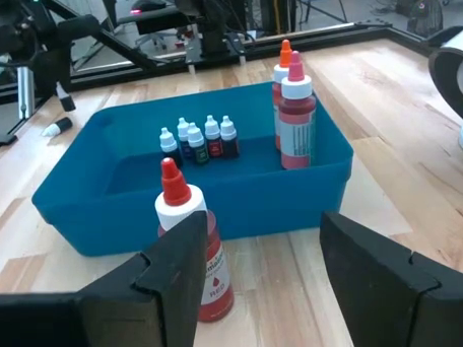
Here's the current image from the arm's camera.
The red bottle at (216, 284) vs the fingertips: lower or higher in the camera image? lower
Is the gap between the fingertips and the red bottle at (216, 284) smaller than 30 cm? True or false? true
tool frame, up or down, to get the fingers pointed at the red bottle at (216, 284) down
